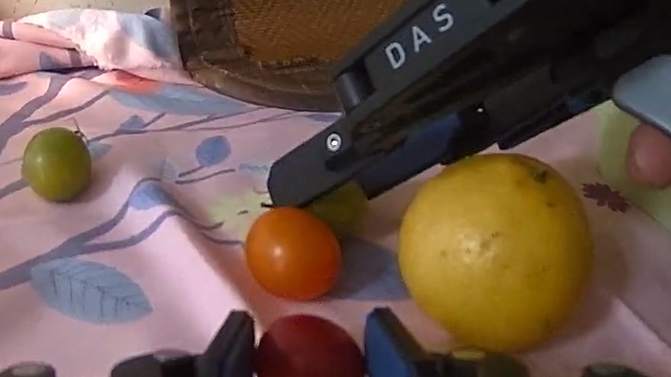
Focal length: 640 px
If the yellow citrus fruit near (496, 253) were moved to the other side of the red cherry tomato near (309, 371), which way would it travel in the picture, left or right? left
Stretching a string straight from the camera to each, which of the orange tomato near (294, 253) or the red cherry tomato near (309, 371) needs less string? the red cherry tomato
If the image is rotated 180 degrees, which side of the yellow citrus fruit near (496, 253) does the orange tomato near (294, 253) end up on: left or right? right
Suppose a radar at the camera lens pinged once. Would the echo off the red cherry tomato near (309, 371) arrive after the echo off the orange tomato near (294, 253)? no
